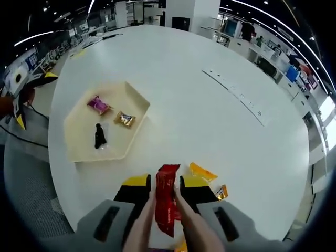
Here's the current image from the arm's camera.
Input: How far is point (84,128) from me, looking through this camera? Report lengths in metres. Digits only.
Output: 0.209
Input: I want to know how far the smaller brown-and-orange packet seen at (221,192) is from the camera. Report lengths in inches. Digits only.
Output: 6.0
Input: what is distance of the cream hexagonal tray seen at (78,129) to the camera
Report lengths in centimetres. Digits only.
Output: 20.7
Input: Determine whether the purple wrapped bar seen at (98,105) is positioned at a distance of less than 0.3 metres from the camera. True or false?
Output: True.
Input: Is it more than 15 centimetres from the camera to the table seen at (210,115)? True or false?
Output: True.
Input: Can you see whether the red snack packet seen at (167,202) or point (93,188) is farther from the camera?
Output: point (93,188)
